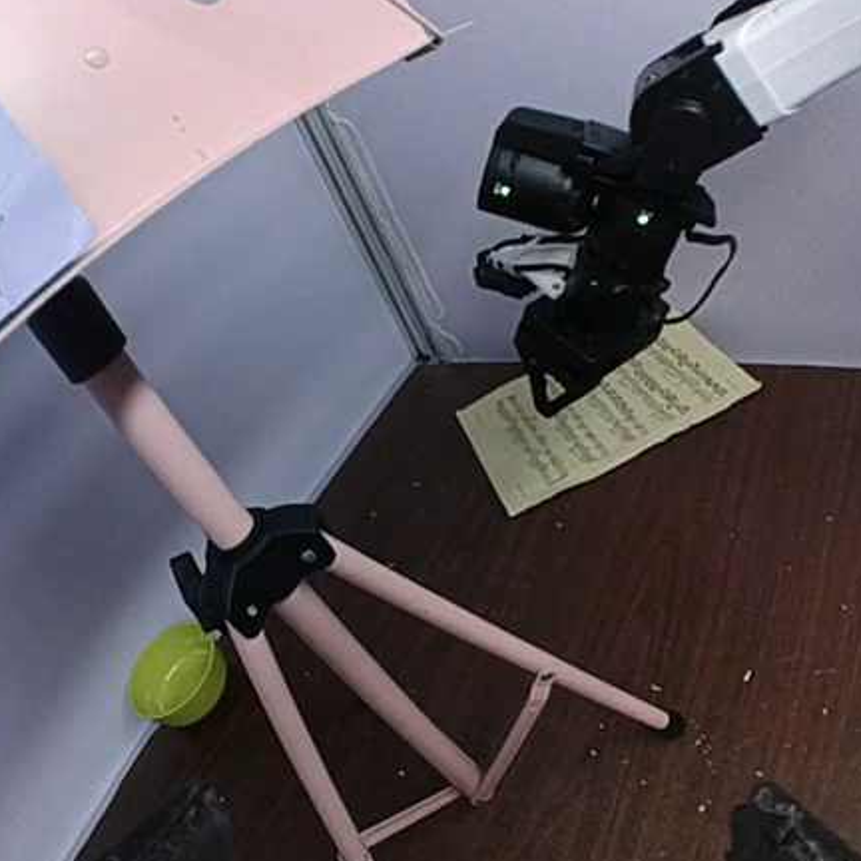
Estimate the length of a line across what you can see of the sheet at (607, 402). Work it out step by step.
True size ≈ 29.7 cm
Endpoints: (483, 465), (717, 348)
Size in pixels = √((717 - 483)² + (465 - 348)²) = 262 px
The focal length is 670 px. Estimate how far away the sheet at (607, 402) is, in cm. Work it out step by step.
Distance = focal length × true size / size in pixels = 670 × 29.7 / 262 = 76.0 cm
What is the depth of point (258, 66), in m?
0.188
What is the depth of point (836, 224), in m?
0.589
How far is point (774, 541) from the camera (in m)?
0.519
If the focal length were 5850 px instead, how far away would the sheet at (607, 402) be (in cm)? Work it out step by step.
Distance = focal length × true size / size in pixels = 5850 × 29.7 / 262 = 663.1 cm
